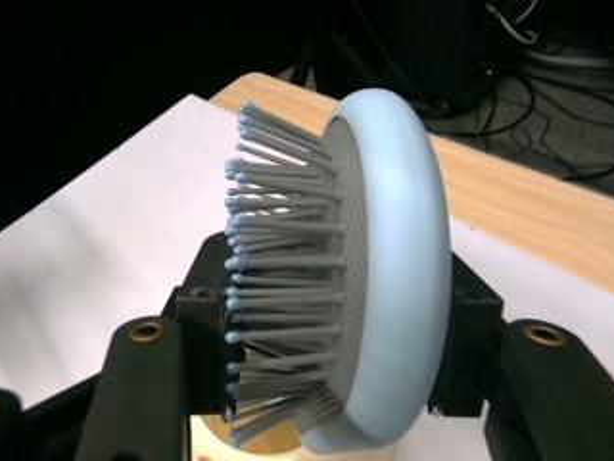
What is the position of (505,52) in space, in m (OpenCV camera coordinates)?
(0.641, -0.576, 1.392)

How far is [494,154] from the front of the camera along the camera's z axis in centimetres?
130.8

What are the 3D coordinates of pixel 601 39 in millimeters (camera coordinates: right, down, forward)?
(885, -577, 1316)

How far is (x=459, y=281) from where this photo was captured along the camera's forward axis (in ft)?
0.27

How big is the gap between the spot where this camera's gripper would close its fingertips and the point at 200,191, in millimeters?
334

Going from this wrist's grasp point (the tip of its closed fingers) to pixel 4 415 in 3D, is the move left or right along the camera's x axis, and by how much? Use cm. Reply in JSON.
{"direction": "left", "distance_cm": 4.0}

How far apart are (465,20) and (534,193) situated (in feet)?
3.28

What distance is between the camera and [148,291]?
0.36 meters

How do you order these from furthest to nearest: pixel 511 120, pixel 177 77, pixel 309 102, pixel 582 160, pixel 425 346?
1. pixel 511 120
2. pixel 582 160
3. pixel 177 77
4. pixel 309 102
5. pixel 425 346

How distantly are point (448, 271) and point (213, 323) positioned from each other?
41 mm

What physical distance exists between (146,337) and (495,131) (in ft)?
4.84

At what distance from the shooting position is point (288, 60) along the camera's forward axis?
1396 mm

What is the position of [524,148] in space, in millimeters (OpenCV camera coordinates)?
(653, -246, 1300)

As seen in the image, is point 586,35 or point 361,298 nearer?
point 361,298

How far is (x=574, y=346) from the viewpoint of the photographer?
0.224 ft

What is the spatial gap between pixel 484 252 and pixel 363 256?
272 millimetres

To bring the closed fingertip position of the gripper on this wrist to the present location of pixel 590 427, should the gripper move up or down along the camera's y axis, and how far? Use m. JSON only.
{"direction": "down", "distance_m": 0.018}

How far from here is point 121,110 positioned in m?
1.05

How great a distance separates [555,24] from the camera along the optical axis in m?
1.55

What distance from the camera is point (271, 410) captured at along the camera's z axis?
0.09 meters

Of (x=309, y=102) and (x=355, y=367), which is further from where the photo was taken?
(x=309, y=102)

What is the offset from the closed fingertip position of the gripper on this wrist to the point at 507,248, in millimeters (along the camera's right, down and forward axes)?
(145, 7, 203)

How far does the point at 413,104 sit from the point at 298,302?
58.16 inches

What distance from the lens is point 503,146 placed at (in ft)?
4.33

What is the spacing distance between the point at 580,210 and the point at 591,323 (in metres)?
0.11

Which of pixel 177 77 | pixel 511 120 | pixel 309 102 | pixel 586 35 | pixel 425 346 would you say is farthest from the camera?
pixel 586 35

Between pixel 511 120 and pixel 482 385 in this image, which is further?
pixel 511 120
